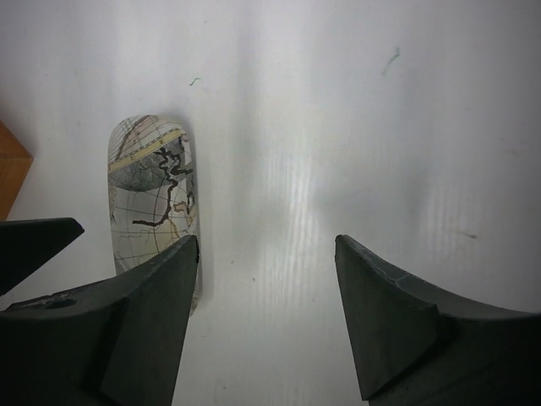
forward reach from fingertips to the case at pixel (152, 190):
6.6 cm
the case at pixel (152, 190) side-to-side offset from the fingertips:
left 7.7 cm
